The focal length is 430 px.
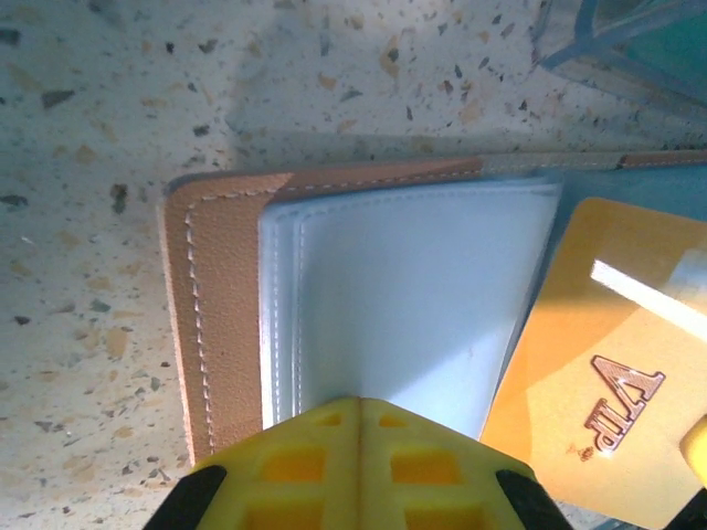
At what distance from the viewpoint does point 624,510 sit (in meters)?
0.118

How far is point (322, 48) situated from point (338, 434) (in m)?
0.062

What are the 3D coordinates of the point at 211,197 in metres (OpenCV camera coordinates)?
(-0.021, -0.010, 0.065)

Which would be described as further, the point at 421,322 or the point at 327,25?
the point at 421,322

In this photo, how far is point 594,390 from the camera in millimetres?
102

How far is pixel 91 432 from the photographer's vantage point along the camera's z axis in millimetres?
75

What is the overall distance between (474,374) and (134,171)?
0.282 ft

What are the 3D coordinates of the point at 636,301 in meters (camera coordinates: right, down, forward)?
(0.061, 0.008, 0.091)

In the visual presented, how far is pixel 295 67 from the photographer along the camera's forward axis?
0.064 metres

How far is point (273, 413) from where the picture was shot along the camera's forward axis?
86 millimetres

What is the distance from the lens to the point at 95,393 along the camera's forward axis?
7.3 cm

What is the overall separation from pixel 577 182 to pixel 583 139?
0.050 feet

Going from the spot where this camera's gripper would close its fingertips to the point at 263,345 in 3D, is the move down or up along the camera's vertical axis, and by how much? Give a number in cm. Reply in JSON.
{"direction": "up", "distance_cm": 2.0}

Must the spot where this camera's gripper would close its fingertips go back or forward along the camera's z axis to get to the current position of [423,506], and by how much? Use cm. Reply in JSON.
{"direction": "back", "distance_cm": 3.6}

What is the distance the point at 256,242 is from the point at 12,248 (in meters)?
0.033

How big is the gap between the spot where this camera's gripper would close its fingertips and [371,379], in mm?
11

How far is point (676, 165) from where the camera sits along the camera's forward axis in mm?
107

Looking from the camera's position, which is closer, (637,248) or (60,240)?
(60,240)

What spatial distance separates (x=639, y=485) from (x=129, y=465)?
12.3 centimetres

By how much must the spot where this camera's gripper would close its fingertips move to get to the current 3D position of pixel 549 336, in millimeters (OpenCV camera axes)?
(45, -17, 8)

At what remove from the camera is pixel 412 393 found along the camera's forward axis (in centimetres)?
9.9

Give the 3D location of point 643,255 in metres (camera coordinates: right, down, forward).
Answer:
(0.060, -0.002, 0.087)

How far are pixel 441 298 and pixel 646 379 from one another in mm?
54

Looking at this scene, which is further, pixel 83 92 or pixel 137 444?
pixel 137 444

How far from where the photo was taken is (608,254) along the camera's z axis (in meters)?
0.090
